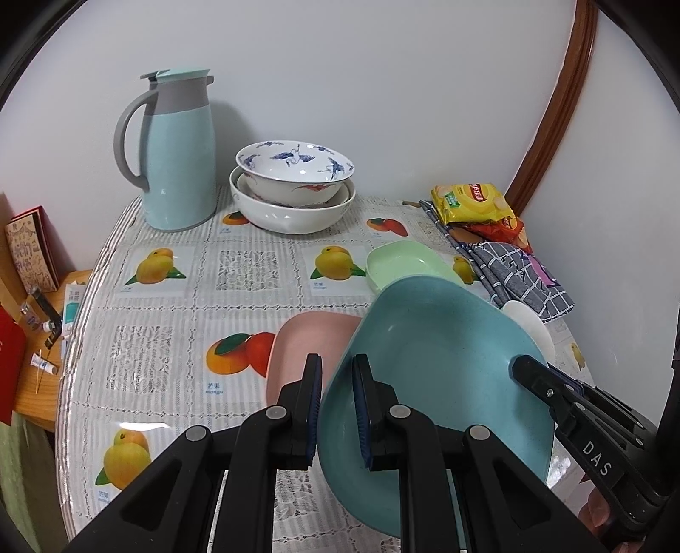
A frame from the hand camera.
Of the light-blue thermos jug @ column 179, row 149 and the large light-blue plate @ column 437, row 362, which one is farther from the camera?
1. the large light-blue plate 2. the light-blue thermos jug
2. the light-blue thermos jug
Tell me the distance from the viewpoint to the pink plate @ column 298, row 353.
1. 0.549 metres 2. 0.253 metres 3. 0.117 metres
2. 0.253 metres
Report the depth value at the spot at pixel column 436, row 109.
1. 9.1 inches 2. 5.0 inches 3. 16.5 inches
3. 16.5 inches
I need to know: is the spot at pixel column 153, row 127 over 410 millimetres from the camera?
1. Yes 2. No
2. No
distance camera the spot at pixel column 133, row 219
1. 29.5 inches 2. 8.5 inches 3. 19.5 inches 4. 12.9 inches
4. 12.9 inches
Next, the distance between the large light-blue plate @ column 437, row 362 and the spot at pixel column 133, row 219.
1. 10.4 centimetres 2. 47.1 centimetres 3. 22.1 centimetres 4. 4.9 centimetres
2. 47.1 centimetres
